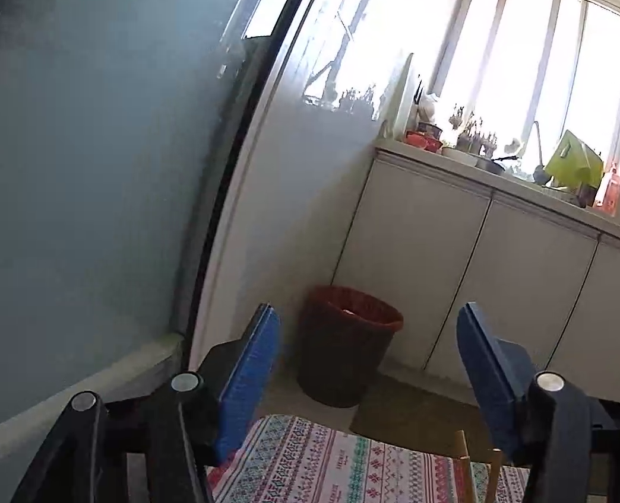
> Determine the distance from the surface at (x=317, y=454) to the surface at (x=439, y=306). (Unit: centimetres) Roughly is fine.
80 cm.
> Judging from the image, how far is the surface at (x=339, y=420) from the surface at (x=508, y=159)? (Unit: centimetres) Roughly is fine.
137 cm.
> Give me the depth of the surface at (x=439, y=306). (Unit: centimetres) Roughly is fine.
115 cm.
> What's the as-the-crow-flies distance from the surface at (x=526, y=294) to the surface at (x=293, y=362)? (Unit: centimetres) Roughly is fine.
79 cm.
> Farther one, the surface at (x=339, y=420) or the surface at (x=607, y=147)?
The surface at (x=607, y=147).
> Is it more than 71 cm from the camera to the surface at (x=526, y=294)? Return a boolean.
True
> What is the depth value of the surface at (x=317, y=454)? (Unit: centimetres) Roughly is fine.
47 cm.
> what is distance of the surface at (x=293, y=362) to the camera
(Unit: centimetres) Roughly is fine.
115 cm.
